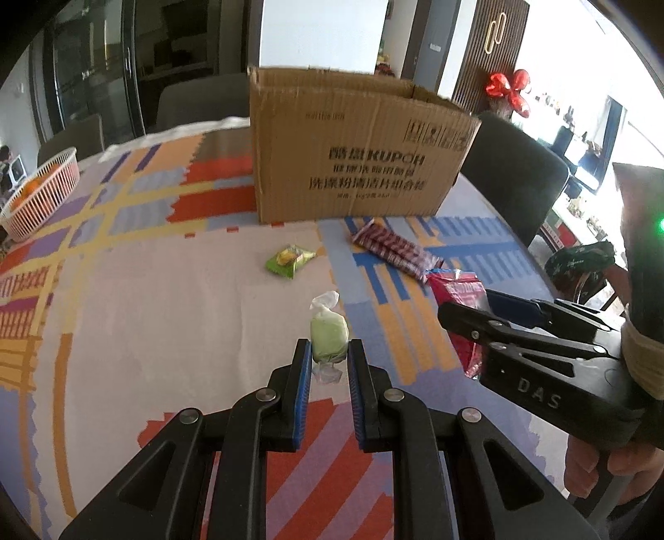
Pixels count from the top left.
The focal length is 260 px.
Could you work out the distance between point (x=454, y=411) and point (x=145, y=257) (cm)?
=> 33.3 centimeters
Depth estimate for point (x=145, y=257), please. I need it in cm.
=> 22.5 centimeters
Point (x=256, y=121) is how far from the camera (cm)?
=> 16.9 centimeters
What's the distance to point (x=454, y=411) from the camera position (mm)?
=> 170 millimeters
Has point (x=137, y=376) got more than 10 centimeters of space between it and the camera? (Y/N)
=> Y
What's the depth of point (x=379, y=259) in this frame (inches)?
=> 10.2 inches
